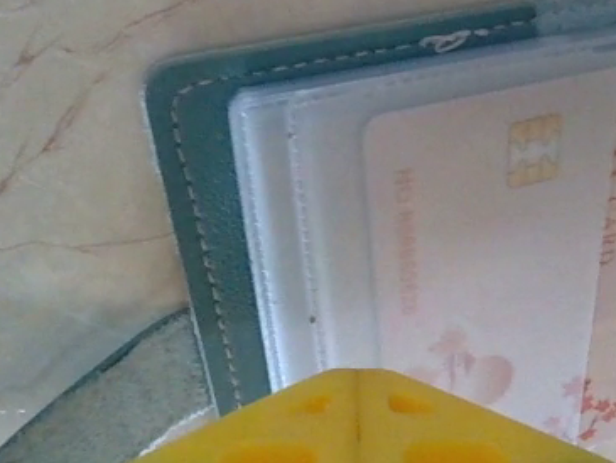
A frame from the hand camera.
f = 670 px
In the image from the wrist camera, what shift lines the gripper up on the card at pixel 515,247? 2.6 centimeters right; 1.1 centimeters up
Side offset from my fingertips to the holder at pixel 186,190? 2.4 centimeters left
What's the depth to the card at pixel 515,247? 10.8 centimeters
How big a vertical shift, in the gripper frame, aims the gripper at the holder at pixel 186,190? 2.6 centimeters up
